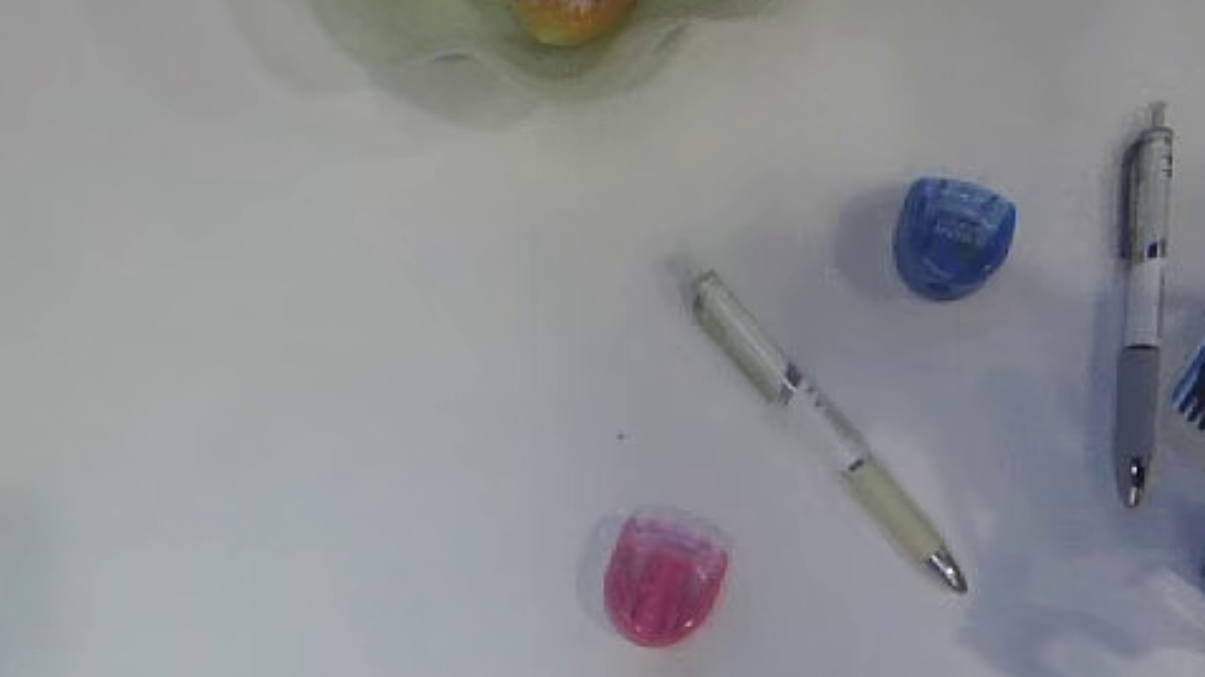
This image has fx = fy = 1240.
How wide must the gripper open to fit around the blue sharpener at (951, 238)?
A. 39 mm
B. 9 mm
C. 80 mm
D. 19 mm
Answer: A
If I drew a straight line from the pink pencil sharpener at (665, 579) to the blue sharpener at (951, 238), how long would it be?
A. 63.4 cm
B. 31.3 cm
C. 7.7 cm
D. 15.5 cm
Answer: D
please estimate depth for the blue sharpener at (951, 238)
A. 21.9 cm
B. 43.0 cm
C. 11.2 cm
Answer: B
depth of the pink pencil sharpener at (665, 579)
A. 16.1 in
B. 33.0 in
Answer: A
